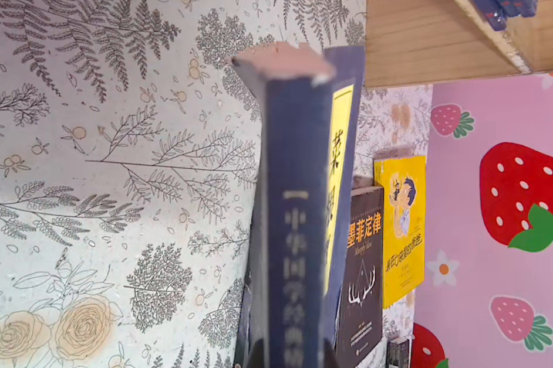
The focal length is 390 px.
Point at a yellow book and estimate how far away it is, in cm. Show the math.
Pixel: (400, 173)
Opposite edges: (399, 159), (408, 292)
Size in the image = sqrt((408 - 399)^2 + (292 - 159)^2) = 133 px
Actual size: about 20.6 cm
Distance from the camera = focal length * actual size / size in the image = 390 * 20.6 / 133 = 60.4 cm
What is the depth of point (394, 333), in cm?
63.8
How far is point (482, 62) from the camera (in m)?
0.470
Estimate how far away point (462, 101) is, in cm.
78.6
